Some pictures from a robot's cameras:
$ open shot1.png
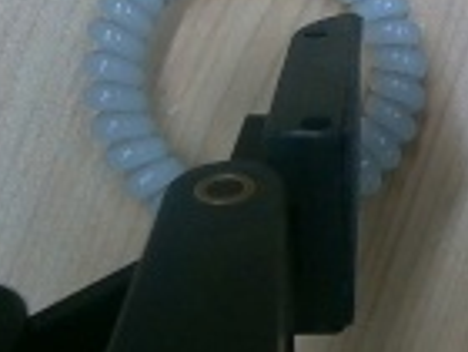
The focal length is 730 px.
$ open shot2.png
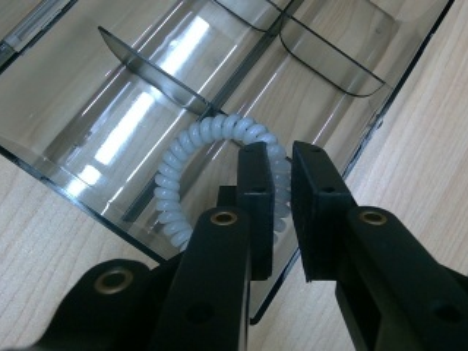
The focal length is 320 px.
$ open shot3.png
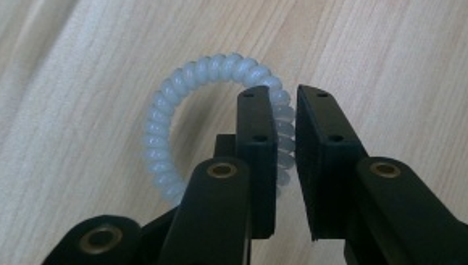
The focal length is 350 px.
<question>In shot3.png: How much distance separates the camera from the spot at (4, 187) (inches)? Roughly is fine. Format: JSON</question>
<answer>{"estimate_in": 5}</answer>
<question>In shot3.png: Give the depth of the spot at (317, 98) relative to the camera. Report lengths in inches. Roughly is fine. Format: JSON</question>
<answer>{"estimate_in": 4}</answer>
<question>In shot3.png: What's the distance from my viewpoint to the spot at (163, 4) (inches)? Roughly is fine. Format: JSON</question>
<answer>{"estimate_in": 5}</answer>
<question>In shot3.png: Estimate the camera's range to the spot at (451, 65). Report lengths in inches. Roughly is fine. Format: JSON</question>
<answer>{"estimate_in": 6}</answer>
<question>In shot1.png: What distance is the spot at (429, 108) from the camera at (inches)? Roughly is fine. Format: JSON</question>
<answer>{"estimate_in": 5}</answer>
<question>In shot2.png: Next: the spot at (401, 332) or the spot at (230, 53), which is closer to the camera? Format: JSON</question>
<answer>{"estimate": "spot at (401, 332)"}</answer>
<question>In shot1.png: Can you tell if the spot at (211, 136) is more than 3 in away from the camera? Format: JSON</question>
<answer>{"estimate": true}</answer>
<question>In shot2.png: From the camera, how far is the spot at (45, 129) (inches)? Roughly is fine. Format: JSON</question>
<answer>{"estimate_in": 6}</answer>
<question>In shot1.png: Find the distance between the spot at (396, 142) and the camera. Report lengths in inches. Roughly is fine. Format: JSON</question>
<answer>{"estimate_in": 5}</answer>
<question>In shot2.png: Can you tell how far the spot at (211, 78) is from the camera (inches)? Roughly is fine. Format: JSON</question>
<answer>{"estimate_in": 7}</answer>
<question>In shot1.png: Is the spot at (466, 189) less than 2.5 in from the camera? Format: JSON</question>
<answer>{"estimate": false}</answer>
